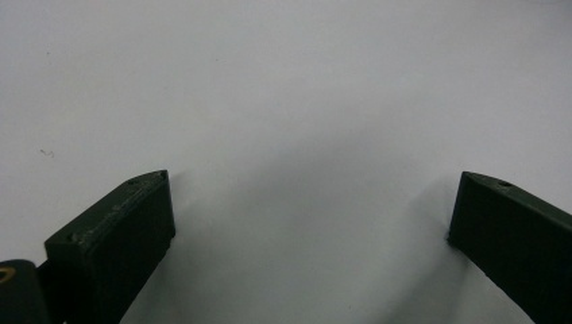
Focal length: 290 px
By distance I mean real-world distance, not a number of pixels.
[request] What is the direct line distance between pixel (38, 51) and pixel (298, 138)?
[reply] 0.129 m.
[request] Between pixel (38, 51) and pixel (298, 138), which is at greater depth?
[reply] Pixel (38, 51).
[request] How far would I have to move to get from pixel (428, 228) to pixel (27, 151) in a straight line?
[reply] 0.150 m.
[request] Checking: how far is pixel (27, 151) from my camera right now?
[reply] 0.111 m.
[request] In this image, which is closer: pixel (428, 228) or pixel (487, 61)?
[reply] Pixel (428, 228).
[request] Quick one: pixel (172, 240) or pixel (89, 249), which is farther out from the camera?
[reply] Pixel (172, 240).
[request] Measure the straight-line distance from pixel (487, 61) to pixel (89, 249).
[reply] 0.162 m.
